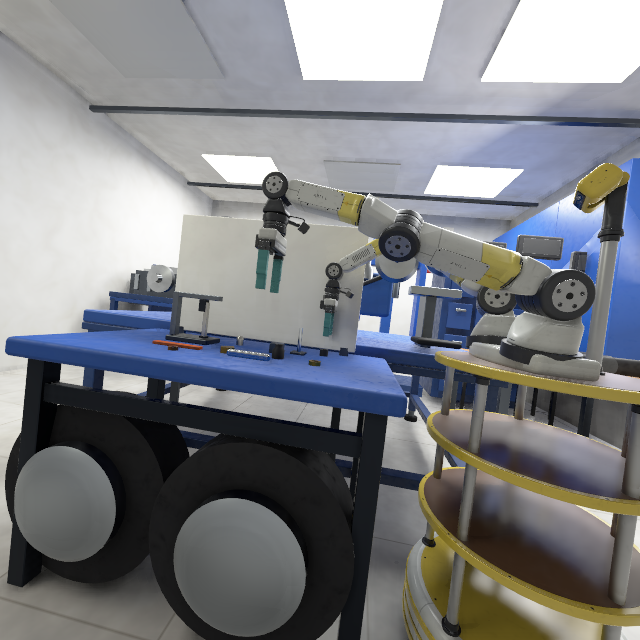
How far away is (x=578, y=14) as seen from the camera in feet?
6.553

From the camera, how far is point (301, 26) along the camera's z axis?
2.310 metres

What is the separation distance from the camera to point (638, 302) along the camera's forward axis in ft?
8.830

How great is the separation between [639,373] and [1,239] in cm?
568.5

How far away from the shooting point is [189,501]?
0.838 meters

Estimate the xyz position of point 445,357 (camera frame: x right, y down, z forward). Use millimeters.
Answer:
(365, 109, 865)

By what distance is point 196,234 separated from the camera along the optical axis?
1.433 m

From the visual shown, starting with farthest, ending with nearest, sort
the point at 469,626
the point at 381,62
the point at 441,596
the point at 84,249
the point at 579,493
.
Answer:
the point at 84,249, the point at 381,62, the point at 441,596, the point at 469,626, the point at 579,493

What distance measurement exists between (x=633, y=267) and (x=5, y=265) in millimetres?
5988

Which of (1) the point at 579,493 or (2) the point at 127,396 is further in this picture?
(2) the point at 127,396

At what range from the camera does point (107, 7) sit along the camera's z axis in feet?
7.682

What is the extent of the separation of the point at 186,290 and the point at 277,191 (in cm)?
88.4

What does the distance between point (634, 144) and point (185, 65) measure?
467.1cm

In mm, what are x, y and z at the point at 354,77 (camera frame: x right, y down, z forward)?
(318, -2234, 2743)

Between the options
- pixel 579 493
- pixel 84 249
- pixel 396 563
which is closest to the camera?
pixel 579 493

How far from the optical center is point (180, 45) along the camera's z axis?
8.583 ft

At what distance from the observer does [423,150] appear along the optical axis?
3.815 meters

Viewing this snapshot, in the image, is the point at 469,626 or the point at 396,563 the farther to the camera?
the point at 396,563

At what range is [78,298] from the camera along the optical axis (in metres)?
3.780

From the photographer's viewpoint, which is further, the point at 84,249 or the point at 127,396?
the point at 84,249

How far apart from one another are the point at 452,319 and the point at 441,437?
3169mm

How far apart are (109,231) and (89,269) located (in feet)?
2.021

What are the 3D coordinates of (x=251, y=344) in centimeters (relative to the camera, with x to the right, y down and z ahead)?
(-31.4, 11.2, 136.6)
